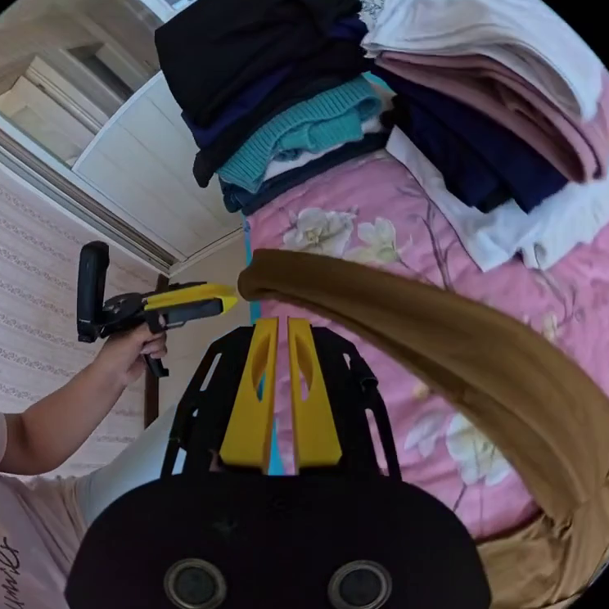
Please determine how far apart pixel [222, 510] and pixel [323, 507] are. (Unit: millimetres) approximately 23 millimetres
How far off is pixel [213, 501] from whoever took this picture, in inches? approximately 1.5 inches
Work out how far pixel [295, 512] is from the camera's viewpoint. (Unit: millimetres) approximately 39 millimetres
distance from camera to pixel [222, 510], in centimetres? approximately 3.7 centimetres
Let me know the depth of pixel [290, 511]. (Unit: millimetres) approximately 39 millimetres
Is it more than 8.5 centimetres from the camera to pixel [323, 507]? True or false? false
